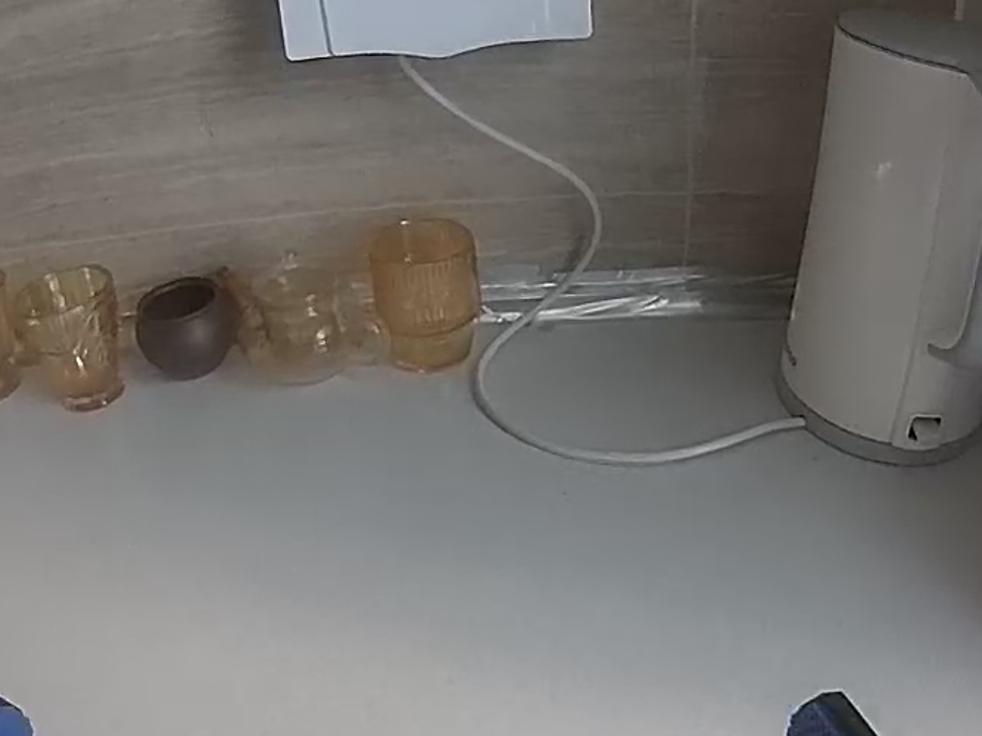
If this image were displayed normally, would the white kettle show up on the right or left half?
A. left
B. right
B.
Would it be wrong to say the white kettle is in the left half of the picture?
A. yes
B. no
A.
